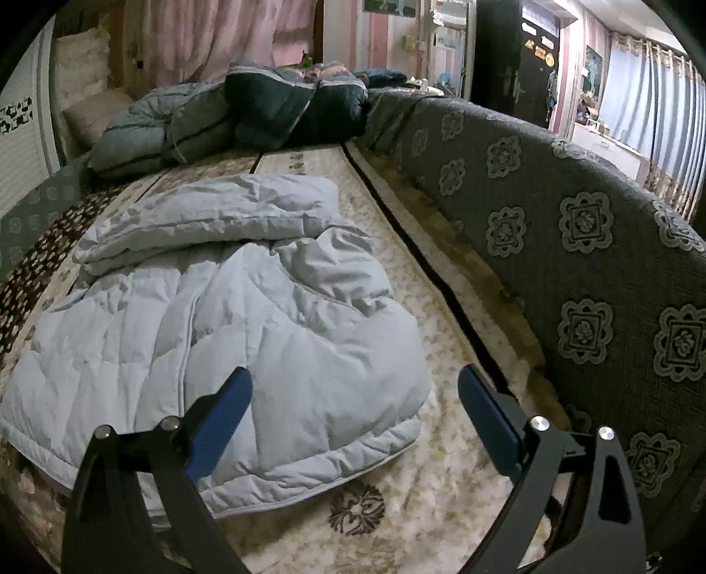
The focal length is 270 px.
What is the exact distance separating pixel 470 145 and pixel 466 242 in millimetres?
183

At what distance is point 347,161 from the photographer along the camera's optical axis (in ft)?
2.451

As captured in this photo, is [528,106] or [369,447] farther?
[528,106]

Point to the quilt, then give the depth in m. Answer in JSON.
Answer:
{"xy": [212, 318], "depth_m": 0.207}

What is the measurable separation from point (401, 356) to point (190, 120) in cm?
121.7

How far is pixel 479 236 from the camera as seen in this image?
14.97 inches

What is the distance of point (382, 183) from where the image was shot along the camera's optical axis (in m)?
0.598

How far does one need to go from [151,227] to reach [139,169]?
3.162ft

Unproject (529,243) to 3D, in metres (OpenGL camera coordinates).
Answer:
(0.226, 0.061, -0.291)

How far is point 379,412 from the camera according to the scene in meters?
0.169

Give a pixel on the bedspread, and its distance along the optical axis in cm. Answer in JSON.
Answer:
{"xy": [423, 481], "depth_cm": 17.8}

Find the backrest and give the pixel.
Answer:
[587,274]

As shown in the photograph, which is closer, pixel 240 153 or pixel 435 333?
pixel 435 333

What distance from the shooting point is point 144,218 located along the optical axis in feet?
0.994

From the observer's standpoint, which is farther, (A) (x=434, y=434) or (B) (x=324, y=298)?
(B) (x=324, y=298)

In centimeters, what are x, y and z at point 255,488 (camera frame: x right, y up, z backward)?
(-5.8, -11.7, -12.2)

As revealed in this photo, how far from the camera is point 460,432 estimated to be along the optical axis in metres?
0.207

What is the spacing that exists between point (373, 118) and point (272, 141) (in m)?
0.376

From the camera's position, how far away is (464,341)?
0.282 m

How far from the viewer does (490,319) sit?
0.975ft
